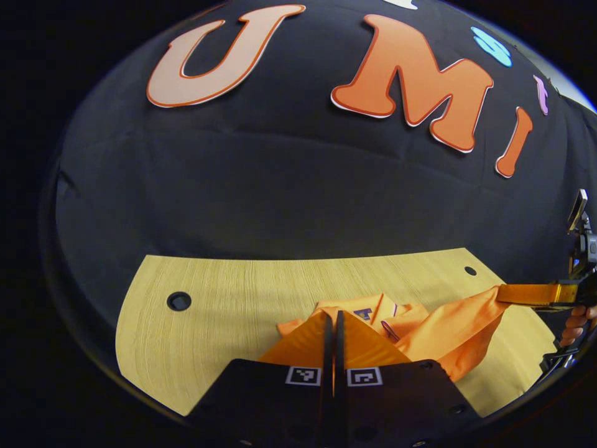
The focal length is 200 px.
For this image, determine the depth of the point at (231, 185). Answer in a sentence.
The point at (231, 185) lies at roughly 36.5cm from the camera.
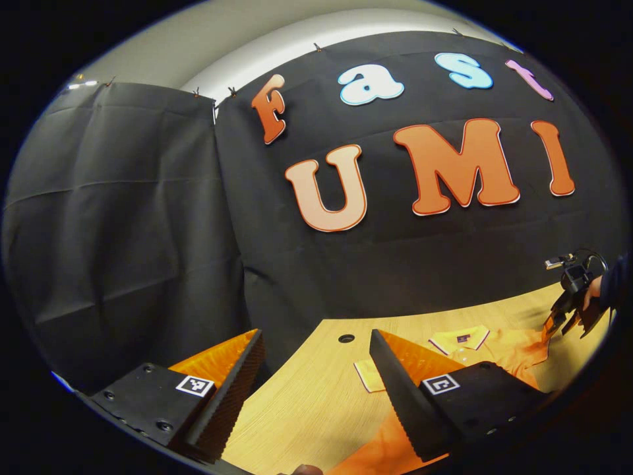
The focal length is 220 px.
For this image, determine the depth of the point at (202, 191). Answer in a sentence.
The point at (202, 191) lies at roughly 89.2cm from the camera.
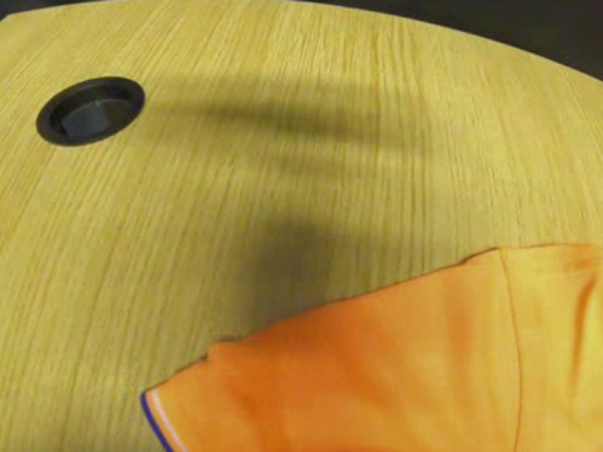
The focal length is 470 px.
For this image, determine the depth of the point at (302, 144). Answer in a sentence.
The point at (302, 144) lies at roughly 20.6cm from the camera.
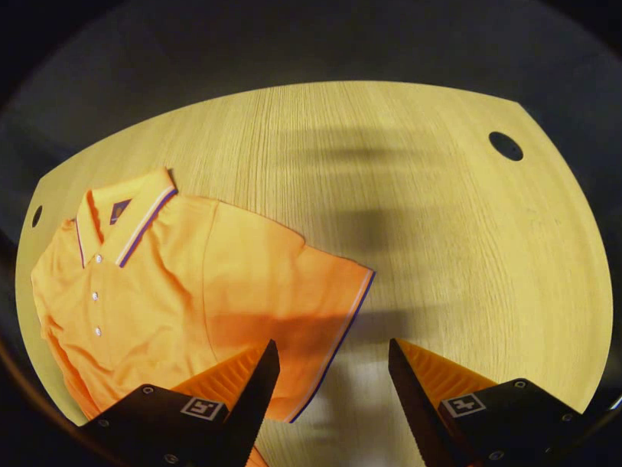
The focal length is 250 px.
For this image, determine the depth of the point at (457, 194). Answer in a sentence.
The point at (457, 194) lies at roughly 19.7cm from the camera.
